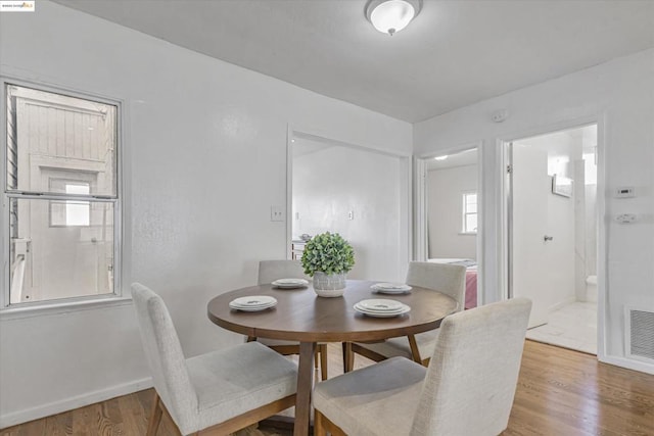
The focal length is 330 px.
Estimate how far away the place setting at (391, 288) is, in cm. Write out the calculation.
Endpoints: (370, 287), (411, 290)
Actual size ≈ 22.8 cm
Apparent size = √((411 - 370)² + (290 - 287)²) = 41 px
Depth = focal length × actual size / apparent size = 330 × 22.8 / 41 = 183.5 cm
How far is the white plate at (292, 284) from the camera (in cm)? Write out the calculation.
Endpoints: (271, 283), (309, 283)
Actual size ≈ 23.2 cm
Apparent size = 309 - 271 = 38 px
Depth = focal length × actual size / apparent size = 330 × 23.2 / 38 = 201.5 cm
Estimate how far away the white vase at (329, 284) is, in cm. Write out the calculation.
Endpoints: (312, 284), (346, 284)
Actual size ≈ 17.3 cm
Apparent size = 346 - 312 = 34 px
Depth = focal length × actual size / apparent size = 330 × 17.3 / 34 = 167.9 cm
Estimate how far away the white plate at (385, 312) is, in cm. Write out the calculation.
Endpoints: (354, 309), (410, 309)
Actual size ≈ 22.6 cm
Apparent size = 410 - 354 = 56 px
Depth = focal length × actual size / apparent size = 330 × 22.6 / 56 = 133.2 cm
